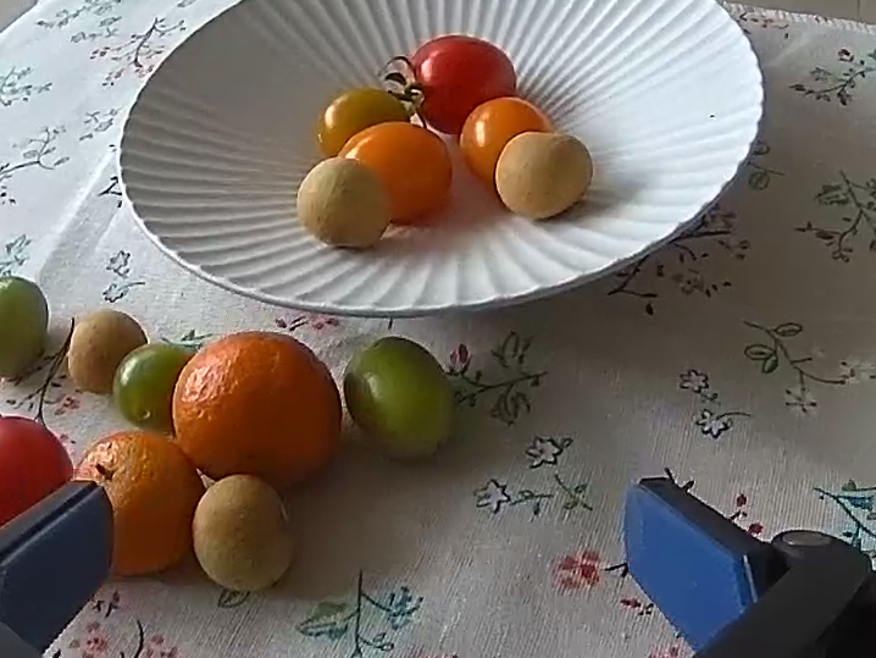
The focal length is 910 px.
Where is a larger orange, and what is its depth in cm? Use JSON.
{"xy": [256, 407], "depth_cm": 21.2}
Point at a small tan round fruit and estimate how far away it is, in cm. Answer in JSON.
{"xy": [243, 538], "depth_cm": 20.1}
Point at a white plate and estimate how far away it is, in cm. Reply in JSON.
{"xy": [636, 65], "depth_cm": 29.5}
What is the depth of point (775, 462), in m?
0.208
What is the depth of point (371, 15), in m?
0.346
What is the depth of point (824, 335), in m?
0.236
